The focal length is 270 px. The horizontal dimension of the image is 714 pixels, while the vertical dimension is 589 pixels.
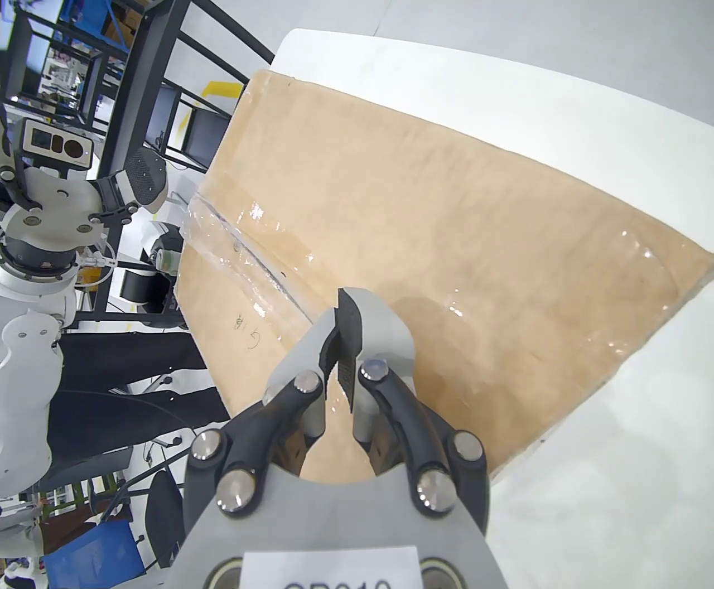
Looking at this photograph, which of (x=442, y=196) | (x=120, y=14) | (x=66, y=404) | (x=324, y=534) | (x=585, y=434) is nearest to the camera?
(x=324, y=534)

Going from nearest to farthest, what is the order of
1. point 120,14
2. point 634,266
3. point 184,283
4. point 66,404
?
point 634,266
point 184,283
point 66,404
point 120,14

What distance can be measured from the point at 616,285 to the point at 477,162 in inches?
2.70

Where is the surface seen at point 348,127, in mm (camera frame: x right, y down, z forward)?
(0, -95, 155)

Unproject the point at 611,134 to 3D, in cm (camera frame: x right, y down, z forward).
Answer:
(21.8, -12.9, 20.2)

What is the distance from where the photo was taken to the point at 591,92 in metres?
0.210

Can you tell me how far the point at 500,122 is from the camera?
256 millimetres

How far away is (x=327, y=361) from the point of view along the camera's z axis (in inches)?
3.79

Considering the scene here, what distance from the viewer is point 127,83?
2.099ft

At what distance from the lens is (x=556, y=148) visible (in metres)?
0.226

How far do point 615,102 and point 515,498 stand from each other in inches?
13.86

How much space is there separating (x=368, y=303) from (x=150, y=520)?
134.2 cm

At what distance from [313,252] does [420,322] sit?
0.077 m

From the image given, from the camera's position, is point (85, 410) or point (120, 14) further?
point (120, 14)

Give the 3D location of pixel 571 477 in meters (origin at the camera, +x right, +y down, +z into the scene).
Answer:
(0.183, 0.152, 0.205)

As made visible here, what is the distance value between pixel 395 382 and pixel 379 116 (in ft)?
0.455

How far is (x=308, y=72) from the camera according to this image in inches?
17.76

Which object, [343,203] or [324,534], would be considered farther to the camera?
[343,203]

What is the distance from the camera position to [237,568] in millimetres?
45

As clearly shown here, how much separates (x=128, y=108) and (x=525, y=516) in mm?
1004

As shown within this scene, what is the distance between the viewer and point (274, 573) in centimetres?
4.4

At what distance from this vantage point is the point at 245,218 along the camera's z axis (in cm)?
20.6

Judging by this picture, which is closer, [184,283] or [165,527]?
[184,283]
